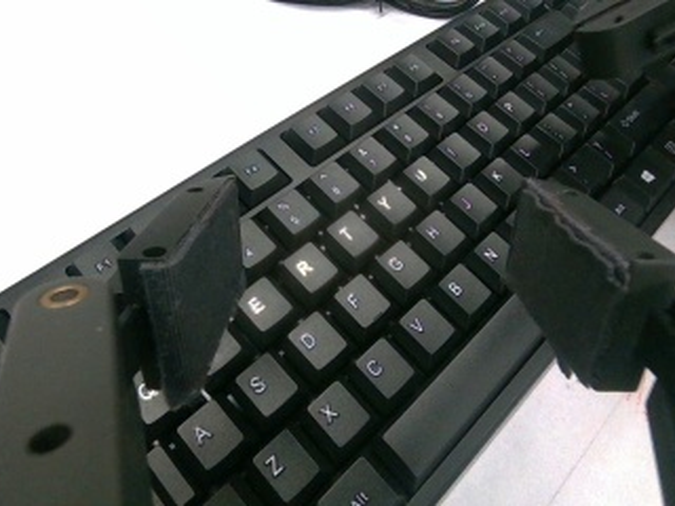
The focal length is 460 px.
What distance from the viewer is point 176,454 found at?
0.393 feet

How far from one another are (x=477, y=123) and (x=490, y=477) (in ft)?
0.420

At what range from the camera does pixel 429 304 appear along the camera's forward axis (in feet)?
0.472

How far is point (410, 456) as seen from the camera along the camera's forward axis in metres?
0.124

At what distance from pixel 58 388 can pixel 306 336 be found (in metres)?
0.082

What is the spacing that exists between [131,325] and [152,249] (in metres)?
0.013

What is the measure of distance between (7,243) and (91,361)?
0.129 m

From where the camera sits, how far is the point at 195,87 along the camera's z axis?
0.672 ft

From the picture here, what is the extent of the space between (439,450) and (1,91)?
0.219 meters

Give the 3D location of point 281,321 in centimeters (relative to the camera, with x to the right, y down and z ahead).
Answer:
(-1.6, 2.0, 13.6)

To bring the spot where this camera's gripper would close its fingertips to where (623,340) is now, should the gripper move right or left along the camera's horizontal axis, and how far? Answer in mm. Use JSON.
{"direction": "right", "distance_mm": 40}

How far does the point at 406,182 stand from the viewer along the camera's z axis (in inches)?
6.52

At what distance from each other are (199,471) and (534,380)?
0.102 metres

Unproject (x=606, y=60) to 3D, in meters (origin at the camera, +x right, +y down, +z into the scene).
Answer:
(0.091, -0.065, 0.152)

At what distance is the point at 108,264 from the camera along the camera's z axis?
0.139m

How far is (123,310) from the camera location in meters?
0.076

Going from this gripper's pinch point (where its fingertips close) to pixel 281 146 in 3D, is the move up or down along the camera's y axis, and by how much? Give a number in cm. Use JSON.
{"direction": "up", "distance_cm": 3.5}

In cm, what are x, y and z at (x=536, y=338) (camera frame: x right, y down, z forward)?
(6.4, 2.7, 14.5)

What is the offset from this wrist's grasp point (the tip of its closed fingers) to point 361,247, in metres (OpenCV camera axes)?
(0.001, 0.003, 0.042)

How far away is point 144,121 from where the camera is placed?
0.632 feet

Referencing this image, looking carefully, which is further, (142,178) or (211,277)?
(142,178)

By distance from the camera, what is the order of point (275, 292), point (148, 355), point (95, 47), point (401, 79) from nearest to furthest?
point (148, 355) < point (275, 292) < point (401, 79) < point (95, 47)

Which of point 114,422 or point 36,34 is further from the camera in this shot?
point 36,34

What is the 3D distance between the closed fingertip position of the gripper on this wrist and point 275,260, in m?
0.048

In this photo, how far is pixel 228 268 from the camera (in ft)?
0.335

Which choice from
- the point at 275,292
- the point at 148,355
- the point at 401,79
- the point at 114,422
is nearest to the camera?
the point at 114,422
